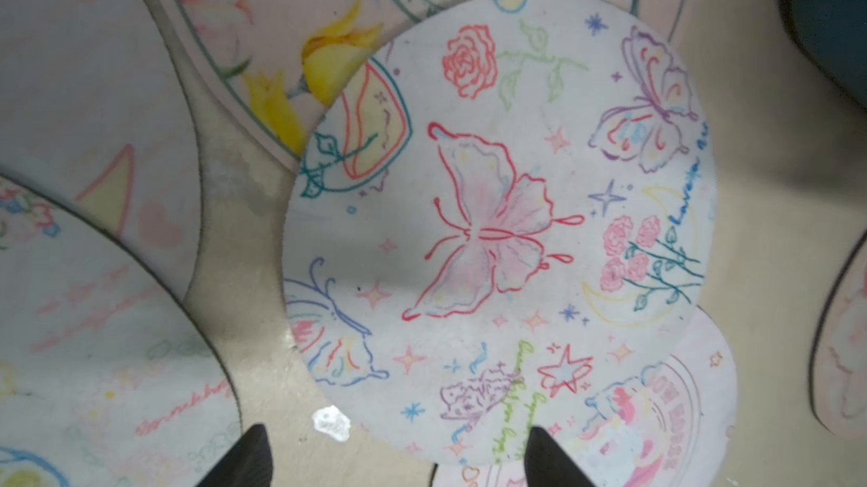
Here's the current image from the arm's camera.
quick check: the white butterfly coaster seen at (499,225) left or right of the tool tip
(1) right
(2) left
1
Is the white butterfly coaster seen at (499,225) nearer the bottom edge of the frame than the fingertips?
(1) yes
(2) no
2
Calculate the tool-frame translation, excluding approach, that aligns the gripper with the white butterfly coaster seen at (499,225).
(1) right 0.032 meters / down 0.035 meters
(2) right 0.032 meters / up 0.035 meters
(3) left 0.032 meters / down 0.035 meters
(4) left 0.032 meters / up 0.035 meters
2
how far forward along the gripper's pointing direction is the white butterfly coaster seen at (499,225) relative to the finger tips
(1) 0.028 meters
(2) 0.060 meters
2
